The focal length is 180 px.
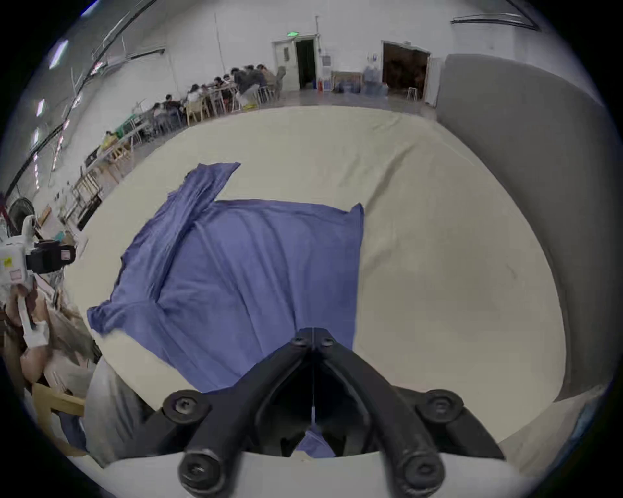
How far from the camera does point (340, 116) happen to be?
75.6 centimetres

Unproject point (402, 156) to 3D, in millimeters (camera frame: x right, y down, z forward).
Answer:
(277, -282, 471)

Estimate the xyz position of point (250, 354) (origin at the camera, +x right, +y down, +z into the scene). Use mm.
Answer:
(-75, 131, 197)

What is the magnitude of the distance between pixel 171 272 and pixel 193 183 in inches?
11.10

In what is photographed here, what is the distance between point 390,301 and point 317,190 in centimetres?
26.3

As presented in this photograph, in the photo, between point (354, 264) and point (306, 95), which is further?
point (306, 95)

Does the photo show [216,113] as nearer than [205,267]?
No

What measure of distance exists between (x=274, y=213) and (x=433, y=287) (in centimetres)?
29.8

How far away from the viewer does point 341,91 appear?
13.971ft

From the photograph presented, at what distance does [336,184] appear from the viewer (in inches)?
15.18

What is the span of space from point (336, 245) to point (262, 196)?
8.06 inches

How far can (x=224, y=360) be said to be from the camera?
19.1 centimetres

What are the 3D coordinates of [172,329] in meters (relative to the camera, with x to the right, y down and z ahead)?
(-0.210, 0.122, 0.210)

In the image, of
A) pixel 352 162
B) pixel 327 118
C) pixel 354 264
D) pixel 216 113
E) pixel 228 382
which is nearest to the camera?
pixel 228 382

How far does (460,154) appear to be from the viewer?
0.510m

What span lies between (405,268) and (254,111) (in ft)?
4.387

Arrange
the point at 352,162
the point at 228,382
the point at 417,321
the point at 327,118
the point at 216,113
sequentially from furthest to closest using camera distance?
the point at 216,113 > the point at 327,118 > the point at 352,162 > the point at 417,321 > the point at 228,382

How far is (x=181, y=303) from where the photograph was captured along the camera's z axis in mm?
236

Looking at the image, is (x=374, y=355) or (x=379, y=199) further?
(x=379, y=199)

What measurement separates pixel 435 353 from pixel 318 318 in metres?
0.163

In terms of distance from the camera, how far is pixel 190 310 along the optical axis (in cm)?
23.2

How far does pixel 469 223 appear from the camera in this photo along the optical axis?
0.299 metres

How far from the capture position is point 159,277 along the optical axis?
0.855ft
